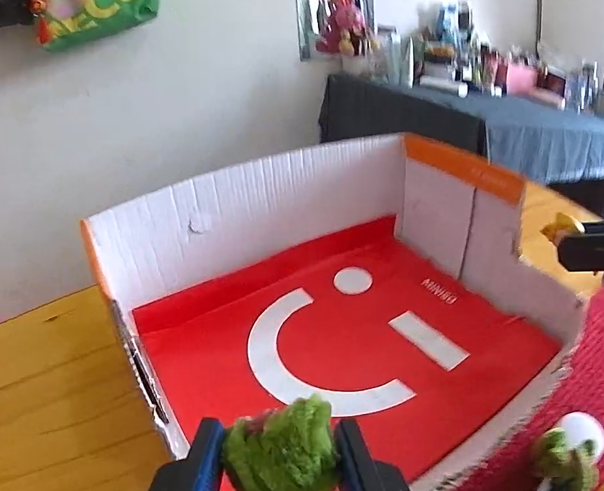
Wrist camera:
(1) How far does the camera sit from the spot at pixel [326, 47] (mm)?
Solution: 1265
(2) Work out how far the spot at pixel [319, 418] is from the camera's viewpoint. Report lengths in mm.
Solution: 99
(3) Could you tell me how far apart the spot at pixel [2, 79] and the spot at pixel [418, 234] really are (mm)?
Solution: 1158
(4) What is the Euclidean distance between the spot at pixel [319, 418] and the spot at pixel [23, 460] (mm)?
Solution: 235
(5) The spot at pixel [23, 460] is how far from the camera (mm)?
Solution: 194
